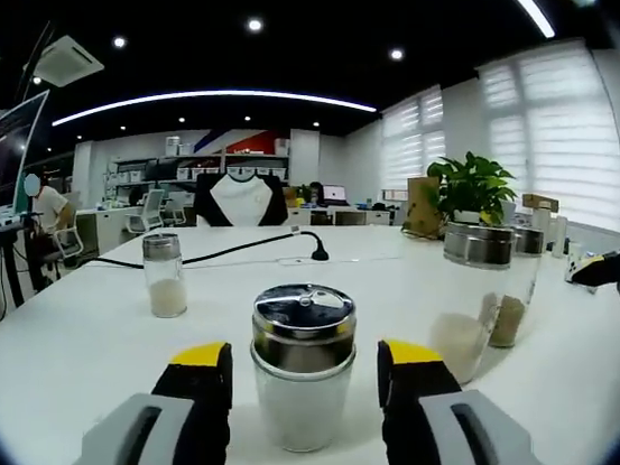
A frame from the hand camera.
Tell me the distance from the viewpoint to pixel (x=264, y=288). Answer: 12.9 in.
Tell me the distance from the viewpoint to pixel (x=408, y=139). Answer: 132.6 in.
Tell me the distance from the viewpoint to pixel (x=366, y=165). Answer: 186.8 in.
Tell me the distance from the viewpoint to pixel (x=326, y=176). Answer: 216.8 in.
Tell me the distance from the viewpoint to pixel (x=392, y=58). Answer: 82.5 in.
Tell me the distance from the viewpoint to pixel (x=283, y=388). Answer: 3.0 in.
